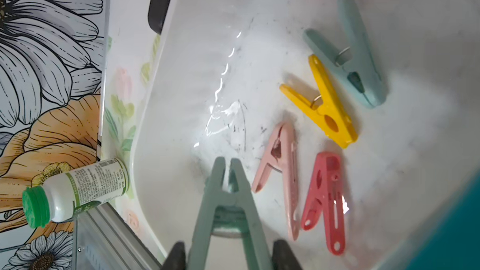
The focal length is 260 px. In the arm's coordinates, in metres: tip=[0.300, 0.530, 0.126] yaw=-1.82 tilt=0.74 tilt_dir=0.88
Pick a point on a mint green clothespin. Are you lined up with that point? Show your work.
Mint green clothespin: pixel (227, 222)
Going straight down, the gripper lands at: (329, 162)
Offset right in the image ≈ -0.006 m
Offset up in the image ≈ 0.006 m (measured in the arm's xy plane; from this camera angle, the point appears below the landing spot)
Image right, in the arm's axes = (cos(yaw), sin(yaw)) = (cos(-1.82), sin(-1.82)) = (-0.247, -0.969)
Image up, in the arm's axes = (-sin(yaw), cos(yaw)) = (0.969, -0.247)
Move = offset right × image right + offset up × image up = -0.006 × (-0.247, -0.969) + 0.006 × (0.969, -0.247) = (0.007, 0.004) m
Target = tip + move = (0.300, 0.530) + (0.007, 0.004) = (0.307, 0.534) m
Length of the move = √(0.007² + 0.004²) = 0.008 m
Lined up (within 0.02 m)? 0.008 < 0.02, so yes
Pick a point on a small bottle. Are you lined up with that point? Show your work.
Small bottle: pixel (78, 189)
Going straight down, the gripper lands at: (329, 162)
Offset right in the image ≈ -0.259 m
Offset up in the image ≈ -0.081 m
Image right, in the arm's axes = (cos(yaw), sin(yaw)) = (cos(-1.82), sin(-1.82)) = (-0.247, -0.969)
Image up, in the arm's axes = (-sin(yaw), cos(yaw)) = (0.969, -0.247)
Move = offset right × image right + offset up × image up = -0.259 × (-0.247, -0.969) + (-0.081) × (0.969, -0.247) = (-0.015, 0.271) m
Target = tip + move = (0.300, 0.530) + (-0.015, 0.271) = (0.285, 0.801) m
Length of the move = √((-0.015)² + 0.271²) = 0.271 m
Lined up (within 0.02 m)? 0.271 ≥ 0.02, so no
